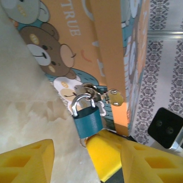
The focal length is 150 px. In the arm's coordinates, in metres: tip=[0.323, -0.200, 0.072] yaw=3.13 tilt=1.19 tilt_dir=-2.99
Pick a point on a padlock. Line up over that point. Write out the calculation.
Padlock: pixel (88, 120)
Spot straight below the gripper: (17, 128)
Offset right in the image ~ 0.036 m
Offset up in the image ~ -0.001 m
Image right, in the arm's axes = (cos(yaw), sin(yaw)) = (cos(3.13), sin(3.13)) = (-1.000, 0.012)
Image up, in the arm's axes = (-sin(yaw), cos(yaw)) = (-0.012, -1.000)
Move = offset right * image right + offset up * image up = 0.036 * (-1.000, 0.012) + (-0.001) * (-0.012, -1.000) = (-0.036, 0.001) m
Goal = tip + move = (0.323, -0.200) + (-0.036, 0.001) = (0.287, -0.199) m
Distance to move = sqrt((-0.036)**2 + 0.001**2) = 0.036 m
Lined up before moving (within 0.02 m)? 0.036 >= 0.02, so no
